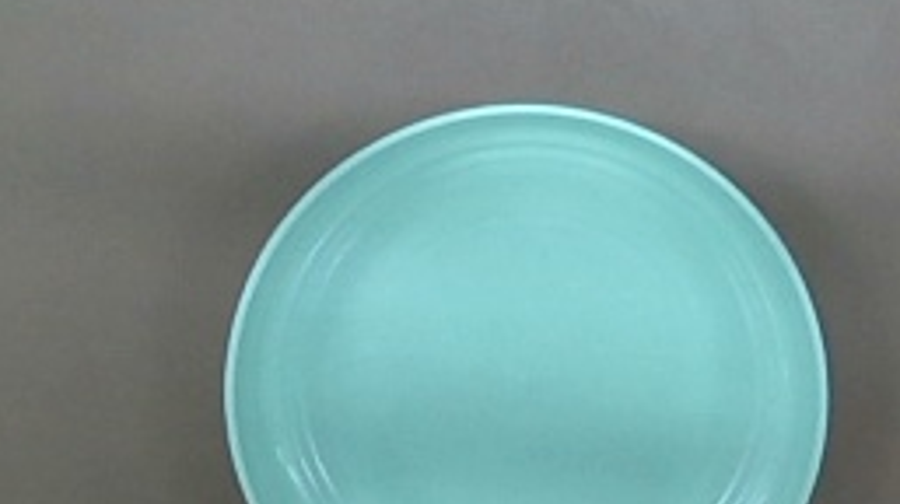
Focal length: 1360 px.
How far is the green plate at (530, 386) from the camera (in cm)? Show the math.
Actual size ≈ 19.8 cm
Edge pixels: (225, 393), (824, 393)
Size in the image = 824 - 225 = 599 px
Depth = focal length · actual size / size in the image = 1360 · 19.8 / 599 = 45.0 cm
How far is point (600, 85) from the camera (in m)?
0.46
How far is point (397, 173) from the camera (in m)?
0.44
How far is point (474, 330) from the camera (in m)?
0.46
